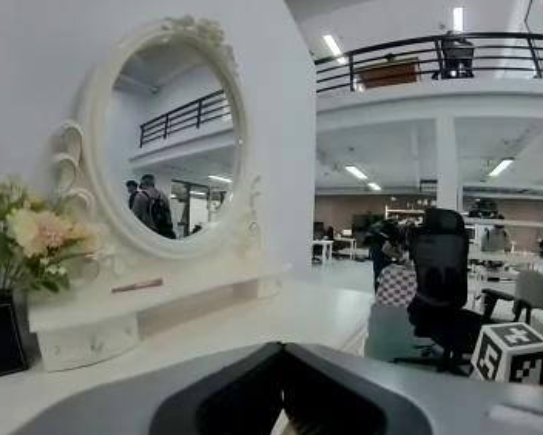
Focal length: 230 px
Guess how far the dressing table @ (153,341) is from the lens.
It's roughly 41 cm from the lens.
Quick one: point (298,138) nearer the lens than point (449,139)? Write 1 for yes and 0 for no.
1
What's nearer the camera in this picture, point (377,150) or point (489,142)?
The nearer one is point (489,142).
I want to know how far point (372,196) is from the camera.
I'd say 663 cm.
